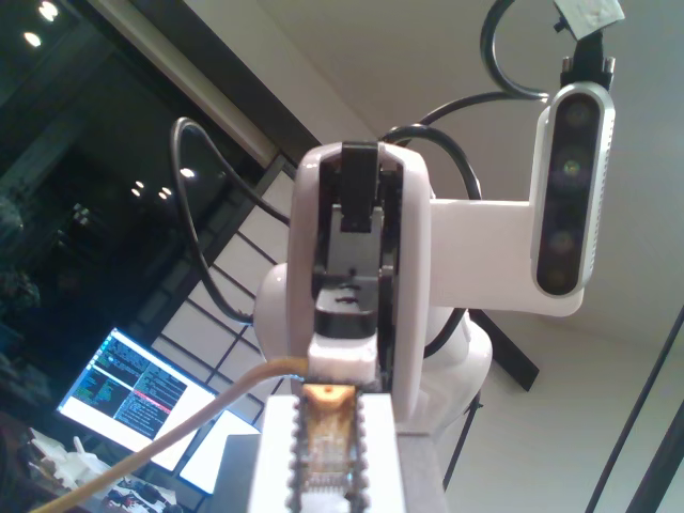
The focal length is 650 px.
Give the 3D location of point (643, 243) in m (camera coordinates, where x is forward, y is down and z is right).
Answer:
(2.848, -0.079, 1.303)

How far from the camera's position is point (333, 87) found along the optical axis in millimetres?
3044

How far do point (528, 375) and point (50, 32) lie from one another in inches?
120.70

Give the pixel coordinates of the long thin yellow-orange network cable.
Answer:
(183, 424)

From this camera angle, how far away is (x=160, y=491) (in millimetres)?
2343

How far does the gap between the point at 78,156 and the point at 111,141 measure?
0.153m

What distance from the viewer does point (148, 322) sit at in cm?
292.5

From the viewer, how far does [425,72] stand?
2.616 metres

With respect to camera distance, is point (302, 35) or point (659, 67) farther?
point (302, 35)

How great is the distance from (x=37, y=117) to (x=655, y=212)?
100.49 inches

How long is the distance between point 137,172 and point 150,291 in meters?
0.534

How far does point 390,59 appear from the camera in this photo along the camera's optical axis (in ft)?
8.759

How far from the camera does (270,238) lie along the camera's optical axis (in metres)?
3.182

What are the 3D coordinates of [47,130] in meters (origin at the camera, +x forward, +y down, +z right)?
(2.748, -0.545, -1.235)

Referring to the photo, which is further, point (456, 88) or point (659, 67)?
point (456, 88)

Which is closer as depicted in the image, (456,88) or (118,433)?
(118,433)

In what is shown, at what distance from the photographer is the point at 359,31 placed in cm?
262.7

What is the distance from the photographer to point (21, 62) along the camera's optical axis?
8.816 feet
